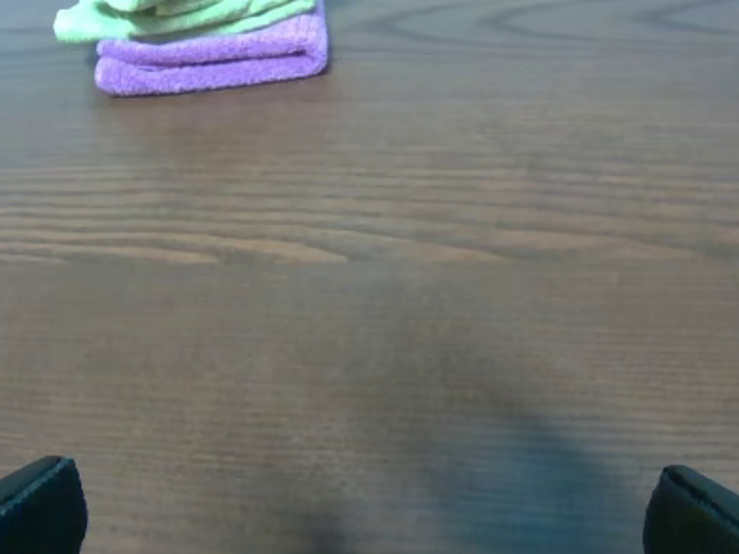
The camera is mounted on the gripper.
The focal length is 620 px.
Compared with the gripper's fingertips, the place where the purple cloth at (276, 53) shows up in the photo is higher.
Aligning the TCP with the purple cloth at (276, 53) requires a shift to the left.
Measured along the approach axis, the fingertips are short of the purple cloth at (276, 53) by 35.7 centimetres.
